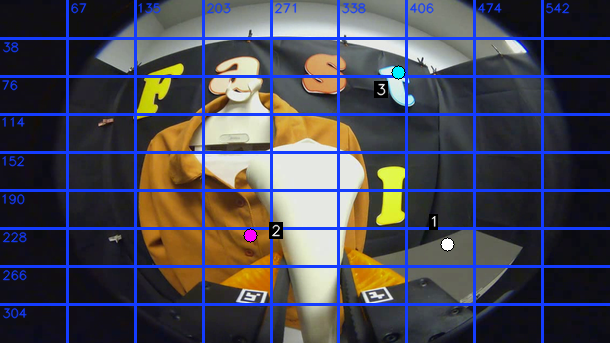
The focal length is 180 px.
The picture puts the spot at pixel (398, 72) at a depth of 738 millimetres.
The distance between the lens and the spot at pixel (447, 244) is 348 millimetres.
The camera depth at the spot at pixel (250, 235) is 235 millimetres.
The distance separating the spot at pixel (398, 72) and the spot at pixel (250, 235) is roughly 1070 millimetres.
